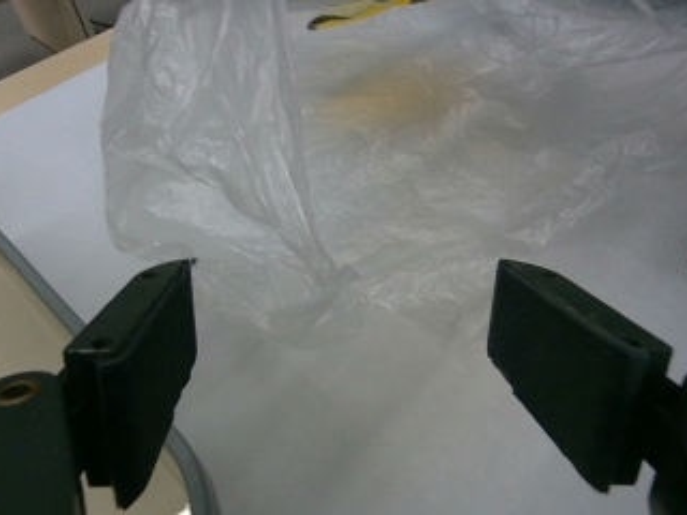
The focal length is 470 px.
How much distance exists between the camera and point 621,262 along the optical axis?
0.881 feet

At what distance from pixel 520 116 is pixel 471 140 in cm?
4.7

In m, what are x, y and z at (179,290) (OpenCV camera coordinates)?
(-0.031, 0.006, 0.086)

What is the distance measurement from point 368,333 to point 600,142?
0.703 ft

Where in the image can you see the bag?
(282,213)

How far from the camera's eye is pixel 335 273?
0.855ft

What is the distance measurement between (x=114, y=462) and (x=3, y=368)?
20.8 cm

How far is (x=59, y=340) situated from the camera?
22.9 cm

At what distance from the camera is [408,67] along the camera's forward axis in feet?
1.26

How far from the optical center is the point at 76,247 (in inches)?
10.72

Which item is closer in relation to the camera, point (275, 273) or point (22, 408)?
point (22, 408)

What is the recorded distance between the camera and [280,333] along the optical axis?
0.780 feet

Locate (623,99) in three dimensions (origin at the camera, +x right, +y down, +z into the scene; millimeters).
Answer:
(186, -105, 324)

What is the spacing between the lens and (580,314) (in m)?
0.08

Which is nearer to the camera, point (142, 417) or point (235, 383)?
point (142, 417)

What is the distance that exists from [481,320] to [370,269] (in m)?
0.06

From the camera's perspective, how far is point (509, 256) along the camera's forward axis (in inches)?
10.63

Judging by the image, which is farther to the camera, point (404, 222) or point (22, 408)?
point (404, 222)
